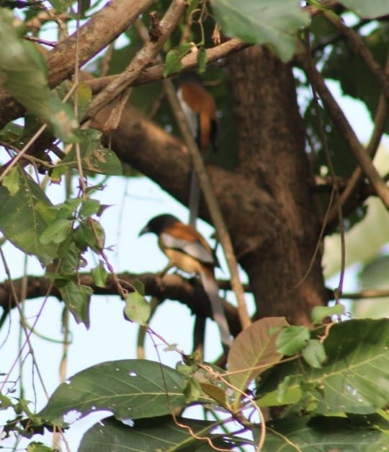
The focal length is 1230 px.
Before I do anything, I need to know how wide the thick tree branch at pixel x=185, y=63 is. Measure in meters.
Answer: 0.04
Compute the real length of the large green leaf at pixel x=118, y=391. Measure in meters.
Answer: 0.36
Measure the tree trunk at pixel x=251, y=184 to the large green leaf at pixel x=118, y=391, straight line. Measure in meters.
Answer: 1.47
